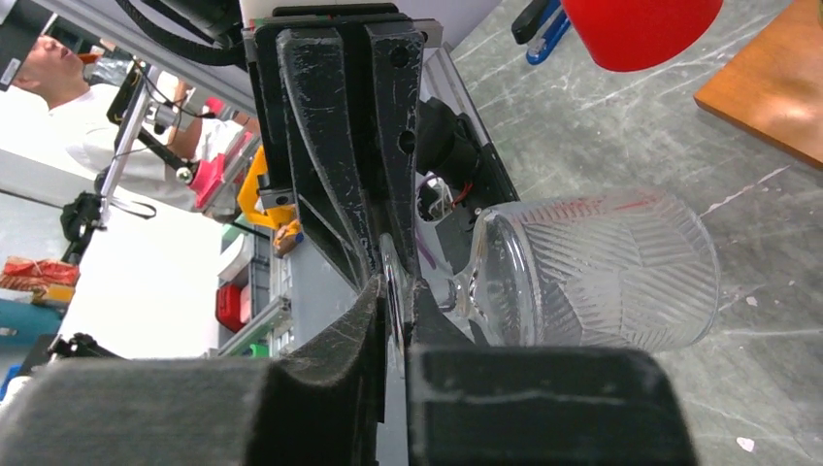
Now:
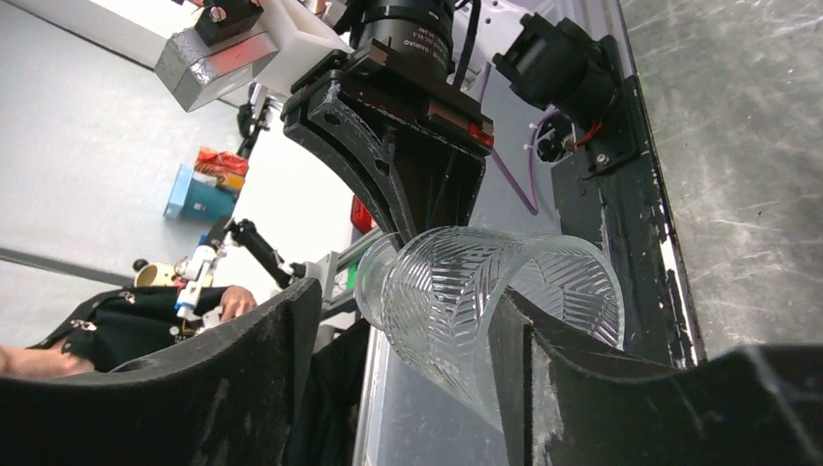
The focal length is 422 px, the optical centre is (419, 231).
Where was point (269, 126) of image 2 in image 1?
[106, 226]
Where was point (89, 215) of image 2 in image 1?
out of view
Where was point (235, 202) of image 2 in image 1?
[62, 318]
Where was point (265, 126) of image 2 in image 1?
[100, 226]
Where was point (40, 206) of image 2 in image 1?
out of view
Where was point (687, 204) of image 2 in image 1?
hidden
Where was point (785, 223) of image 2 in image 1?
hidden
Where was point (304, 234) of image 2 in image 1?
[158, 341]
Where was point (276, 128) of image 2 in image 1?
[114, 227]
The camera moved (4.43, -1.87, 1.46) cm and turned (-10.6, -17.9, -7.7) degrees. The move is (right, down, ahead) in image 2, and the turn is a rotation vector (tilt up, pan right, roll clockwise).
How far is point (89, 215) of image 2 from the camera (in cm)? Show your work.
Same point in image 1: out of view, so can't triangulate
Depth ≈ 240.1 cm
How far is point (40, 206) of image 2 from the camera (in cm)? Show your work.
Same point in image 1: out of view, so can't triangulate
Depth ≈ 230.5 cm
